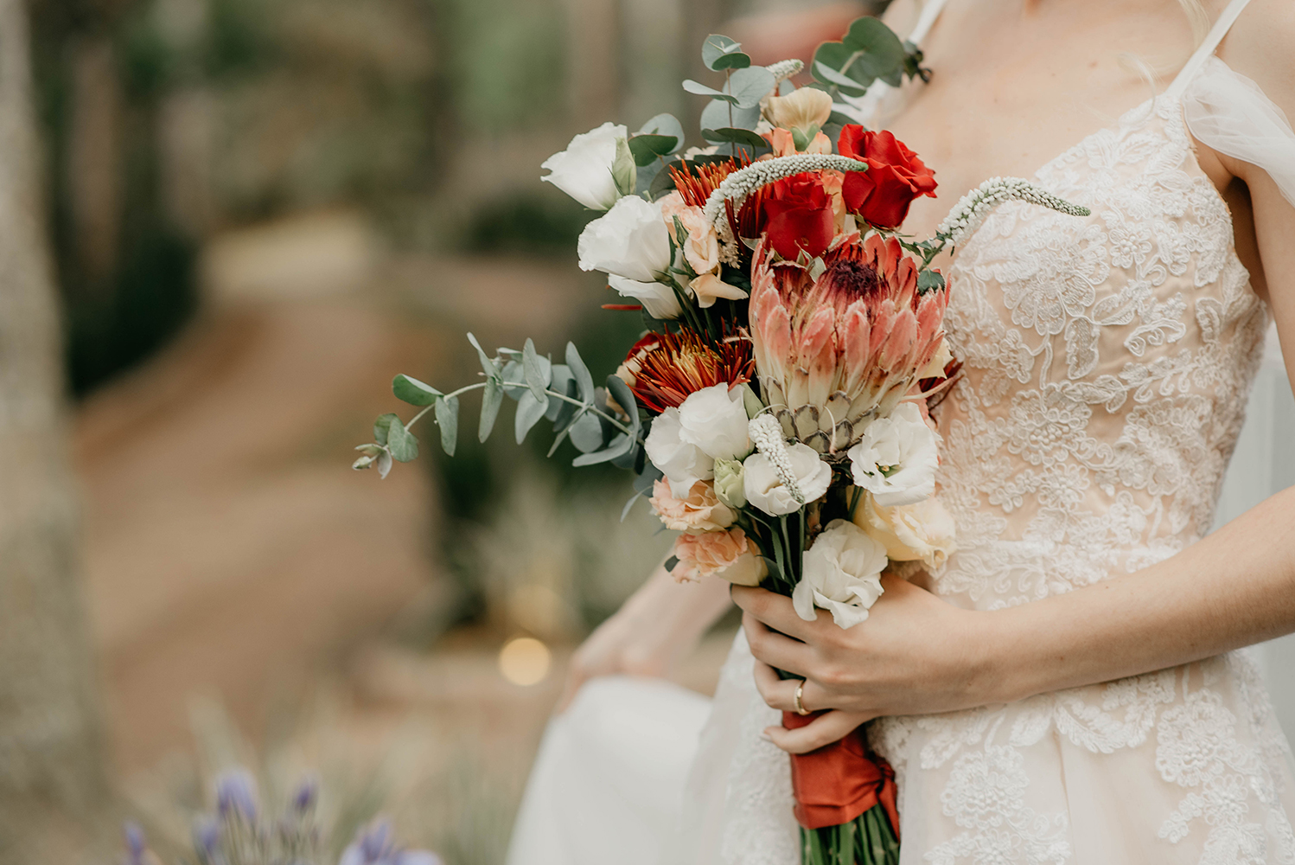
- How far away from the viewer does the spot at column 653, row 252 sit?
- approximately 0.788 m
- Between the white lace bodice at column 1094, row 369 and the eucalyptus branch at column 546, row 394, how far is it?
- approximately 0.344 m
- Let me know the depth of the white lace bodice at column 1094, row 369.
- approximately 0.865 m
